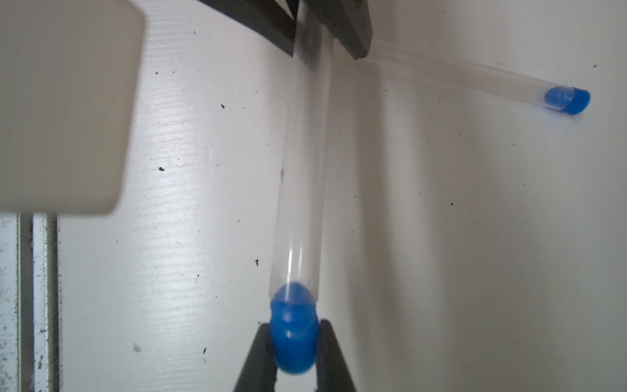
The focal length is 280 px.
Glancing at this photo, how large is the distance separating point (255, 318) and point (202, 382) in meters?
0.050

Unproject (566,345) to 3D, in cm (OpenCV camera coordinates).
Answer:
(16.8, 9.3, 21.4)

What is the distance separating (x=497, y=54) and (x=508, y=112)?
0.135 ft

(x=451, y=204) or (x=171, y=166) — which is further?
(x=451, y=204)

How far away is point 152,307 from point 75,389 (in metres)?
0.066

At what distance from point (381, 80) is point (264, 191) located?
0.369 ft

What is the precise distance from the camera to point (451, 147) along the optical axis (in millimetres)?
211

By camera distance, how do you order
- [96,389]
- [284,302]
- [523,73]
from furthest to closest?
[523,73] → [96,389] → [284,302]

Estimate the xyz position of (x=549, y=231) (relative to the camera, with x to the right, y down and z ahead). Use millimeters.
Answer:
(163, 22, 216)

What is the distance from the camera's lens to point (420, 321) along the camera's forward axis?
20.2 centimetres

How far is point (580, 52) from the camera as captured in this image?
8.91 inches

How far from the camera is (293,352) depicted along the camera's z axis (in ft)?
0.283

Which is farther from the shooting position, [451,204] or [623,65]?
[623,65]

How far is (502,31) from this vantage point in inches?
8.65

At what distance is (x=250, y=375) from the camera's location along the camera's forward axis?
7.2 cm

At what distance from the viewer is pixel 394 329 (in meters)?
0.200

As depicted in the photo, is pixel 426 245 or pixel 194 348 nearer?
pixel 194 348

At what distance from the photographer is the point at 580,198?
221mm

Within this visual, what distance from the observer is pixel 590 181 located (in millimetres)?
222

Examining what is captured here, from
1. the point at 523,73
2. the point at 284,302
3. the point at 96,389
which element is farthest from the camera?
the point at 523,73

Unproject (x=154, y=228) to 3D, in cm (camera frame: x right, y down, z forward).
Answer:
(-10.9, 2.1, 18.4)

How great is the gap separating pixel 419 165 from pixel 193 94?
167 mm

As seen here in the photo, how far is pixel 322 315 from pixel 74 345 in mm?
163
